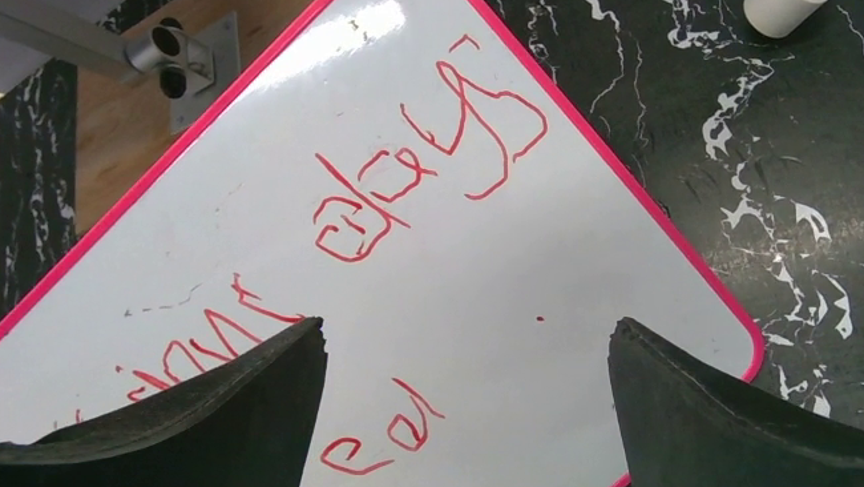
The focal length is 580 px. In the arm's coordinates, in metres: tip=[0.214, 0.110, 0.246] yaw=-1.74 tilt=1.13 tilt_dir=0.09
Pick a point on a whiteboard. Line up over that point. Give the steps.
Whiteboard: at (391, 194)
Going straight down, the gripper lands at: (636, 350)
Error right in the picture ≈ -0.086 m
Error up in the picture ≈ 0.074 m
Picture right, in the arm's axes = (cos(yaw), sin(yaw)) = (cos(-1.74), sin(-1.74)) = (-0.168, -0.986)
Picture up, in the arm's axes = (-sin(yaw), cos(yaw)) = (0.986, -0.168)
Move = error right · picture right + error up · picture up = -0.086 · (-0.168, -0.986) + 0.074 · (0.986, -0.168) = (0.087, 0.072) m
Target = tip + move = (0.214, 0.110) + (0.087, 0.072) = (0.301, 0.182) m
Length of the move = √(0.087² + 0.072²) = 0.113 m
Lined up before the move (within 0.02 m)? 0.113 ≥ 0.02, so no
